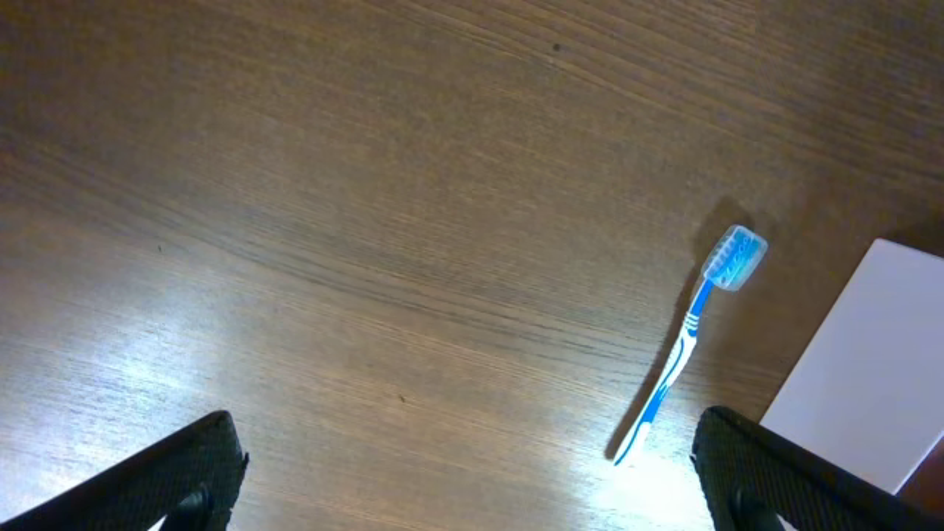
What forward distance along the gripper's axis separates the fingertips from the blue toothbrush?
7.2 inches
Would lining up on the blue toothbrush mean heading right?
yes
